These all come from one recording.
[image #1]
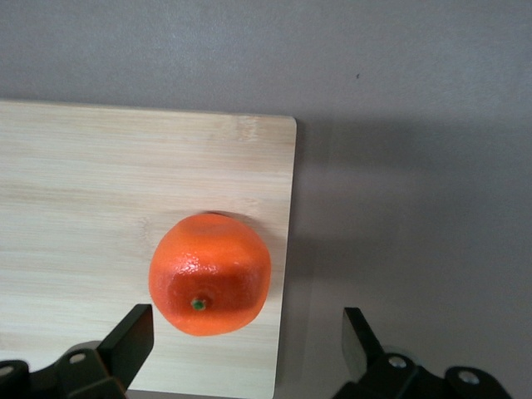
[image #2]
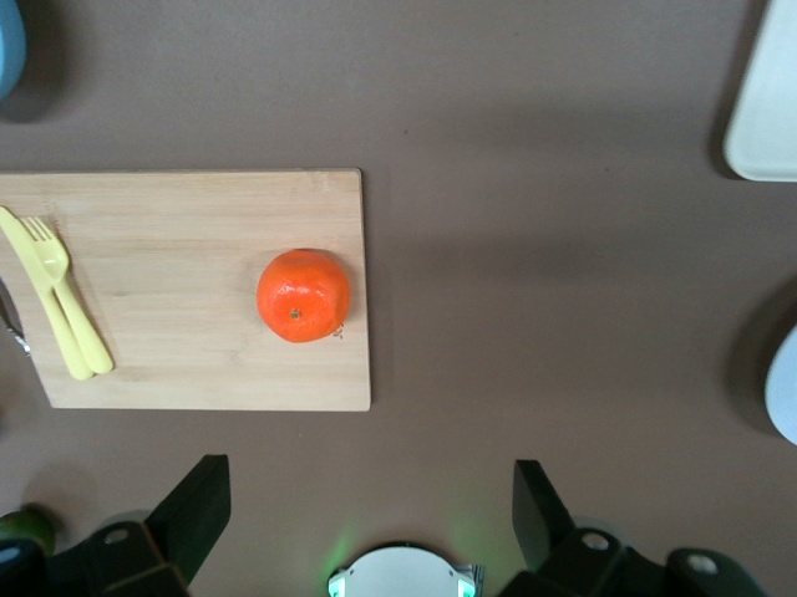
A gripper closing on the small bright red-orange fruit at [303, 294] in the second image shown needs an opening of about 7.4 centimeters.
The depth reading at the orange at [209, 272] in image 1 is 18.0 centimeters.
